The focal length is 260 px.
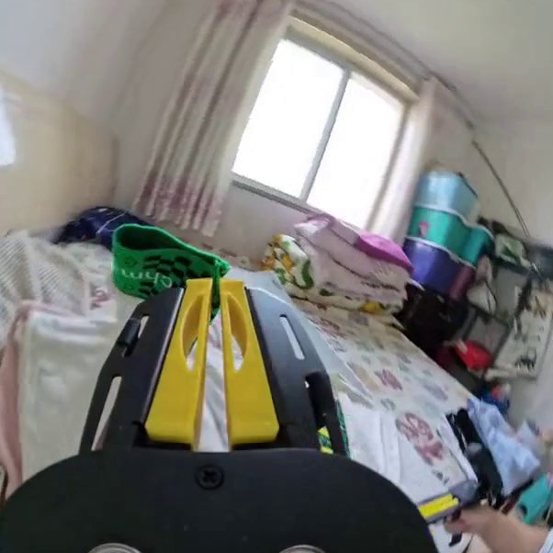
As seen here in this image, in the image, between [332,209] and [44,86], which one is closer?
[44,86]

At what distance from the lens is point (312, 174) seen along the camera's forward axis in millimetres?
2479

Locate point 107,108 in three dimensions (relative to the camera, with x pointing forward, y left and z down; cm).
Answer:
(136.9, 117.0, -126.1)

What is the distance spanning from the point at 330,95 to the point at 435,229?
161.6 centimetres

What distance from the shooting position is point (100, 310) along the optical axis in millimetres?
720

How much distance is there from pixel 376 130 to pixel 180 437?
122.70 inches

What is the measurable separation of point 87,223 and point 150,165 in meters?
0.800

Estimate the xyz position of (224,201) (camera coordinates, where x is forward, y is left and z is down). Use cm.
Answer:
(215.7, 43.4, -65.3)

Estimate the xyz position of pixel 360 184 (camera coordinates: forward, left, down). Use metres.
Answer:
(2.669, -0.938, -0.972)

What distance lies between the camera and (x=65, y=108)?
85.0 cm

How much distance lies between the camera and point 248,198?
2.216 m

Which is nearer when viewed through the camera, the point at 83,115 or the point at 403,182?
the point at 83,115

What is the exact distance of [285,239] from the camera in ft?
6.583

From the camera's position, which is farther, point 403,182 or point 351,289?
point 403,182

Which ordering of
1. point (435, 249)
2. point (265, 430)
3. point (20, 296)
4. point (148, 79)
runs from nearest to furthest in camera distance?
point (265, 430) → point (20, 296) → point (148, 79) → point (435, 249)

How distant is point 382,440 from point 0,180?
1.646 meters

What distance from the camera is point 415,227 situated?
7.860 feet

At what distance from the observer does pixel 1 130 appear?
1.573ft

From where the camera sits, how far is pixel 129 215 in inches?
66.06

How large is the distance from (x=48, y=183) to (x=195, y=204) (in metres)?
1.161

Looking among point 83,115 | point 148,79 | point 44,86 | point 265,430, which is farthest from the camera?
point 148,79

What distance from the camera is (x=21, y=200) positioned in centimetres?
73.2

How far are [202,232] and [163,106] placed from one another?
1.150m
